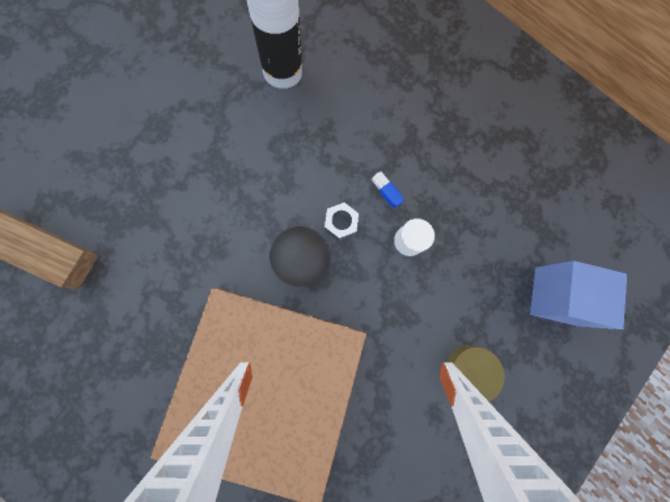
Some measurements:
Could you estimate how far point <98, 490> is from the camera (cm)? Leave out the unit.

28.1

Which is closer to the camera if you compare point <662, 417> and the box near <279, 395>?

box near <279, 395>

Is the cylinder near <414, 237> less than 70 cm from the camera?

Yes.

